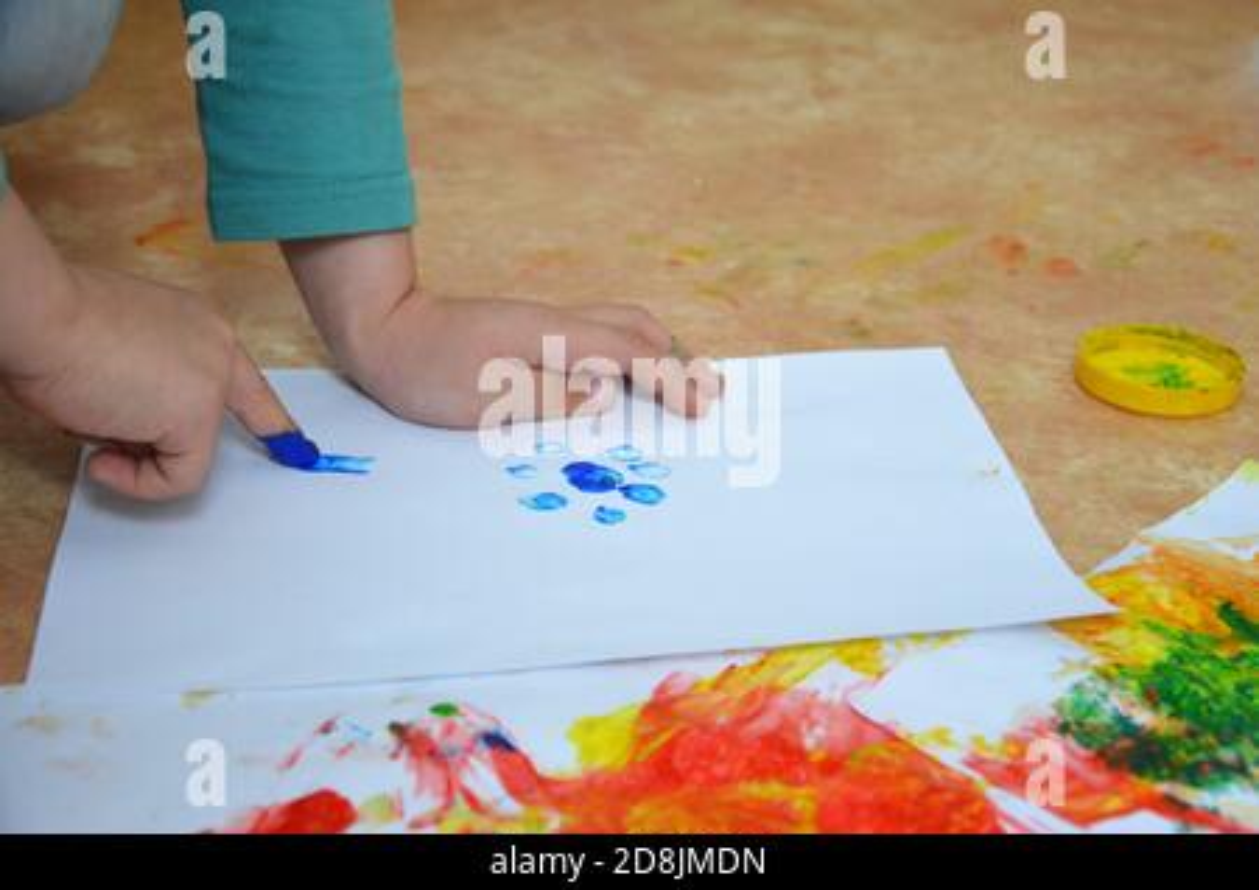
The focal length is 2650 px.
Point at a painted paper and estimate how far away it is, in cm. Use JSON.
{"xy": [560, 535], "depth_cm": 75.1}
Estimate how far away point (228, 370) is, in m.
0.733
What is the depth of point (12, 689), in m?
0.687
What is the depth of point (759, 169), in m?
1.006
